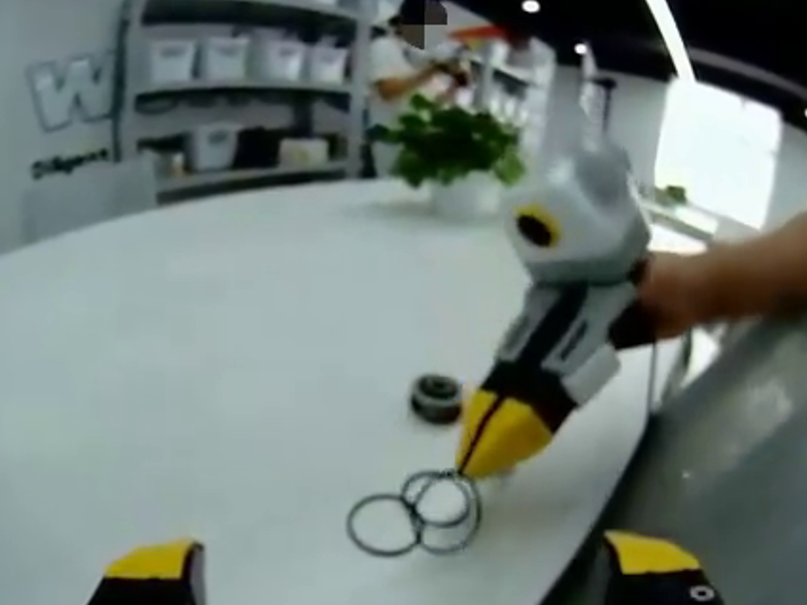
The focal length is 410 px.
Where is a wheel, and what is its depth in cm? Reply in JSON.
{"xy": [436, 394], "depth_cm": 30.3}
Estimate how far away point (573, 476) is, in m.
0.261
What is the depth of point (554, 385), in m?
0.188
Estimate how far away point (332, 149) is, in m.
2.749
